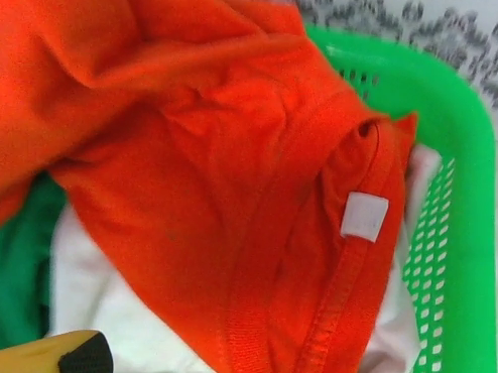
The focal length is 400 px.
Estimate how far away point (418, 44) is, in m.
0.278
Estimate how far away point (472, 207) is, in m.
0.190
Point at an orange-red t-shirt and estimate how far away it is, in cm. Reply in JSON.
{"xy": [191, 165], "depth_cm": 18.9}
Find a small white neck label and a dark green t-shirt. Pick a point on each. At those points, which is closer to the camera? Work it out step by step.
Small white neck label: pixel (366, 215), depth ~ 20.2 cm
Dark green t-shirt: pixel (18, 267), depth ~ 16.1 cm
Compare the depths: 16.1 < 20.2
Answer: dark green t-shirt
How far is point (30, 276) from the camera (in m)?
0.162
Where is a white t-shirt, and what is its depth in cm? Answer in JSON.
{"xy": [140, 358], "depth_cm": 16.4}
